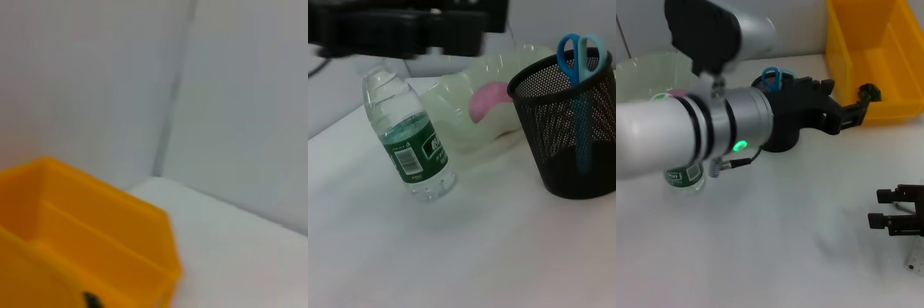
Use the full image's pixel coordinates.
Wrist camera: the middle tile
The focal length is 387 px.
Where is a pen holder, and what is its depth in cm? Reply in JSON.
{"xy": [569, 131], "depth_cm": 30.9}
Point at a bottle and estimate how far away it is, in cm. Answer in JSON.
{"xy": [409, 147], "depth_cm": 40.6}
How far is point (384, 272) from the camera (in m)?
0.370
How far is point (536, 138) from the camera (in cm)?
32.8
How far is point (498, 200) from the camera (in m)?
0.385
